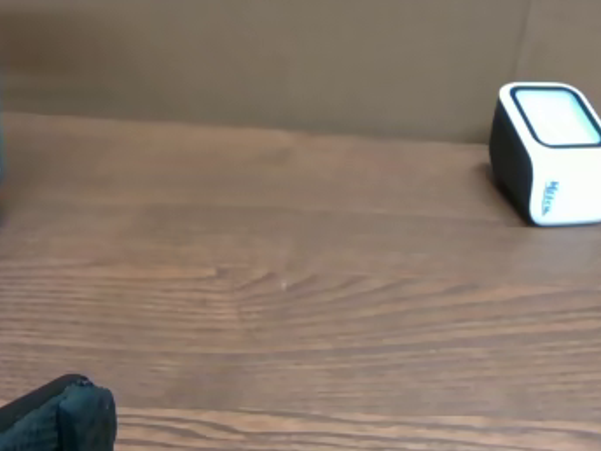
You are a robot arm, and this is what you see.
point x=435, y=306 distance from viewpoint (centimeters): 37.7
point x=575, y=252 distance from viewpoint (centimeters): 43.2
point x=55, y=322 distance from viewpoint (centimeters): 36.4
point x=138, y=376 distance from viewpoint (centimeters): 32.7
point x=505, y=27 distance from viewpoint (centimeters): 54.8
point x=477, y=63 distance from viewpoint (centimeters): 57.1
